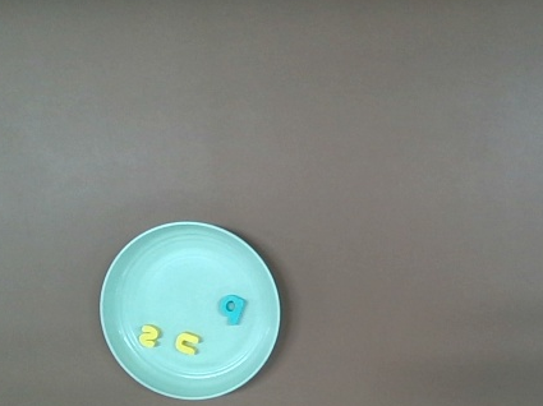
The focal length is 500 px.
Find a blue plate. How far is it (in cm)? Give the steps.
Pixel: (188, 303)
Opposite edges: (100, 310), (279, 310)
Size in pixels = 279 - 100 = 179 px
True size ≈ 19.8 cm
Distance from the camera = focal length * true size / size in pixels = 500 * 19.8 / 179 = 55.3 cm
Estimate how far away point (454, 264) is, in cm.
55.0
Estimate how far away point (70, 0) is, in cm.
53.3
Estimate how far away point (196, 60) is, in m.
0.54
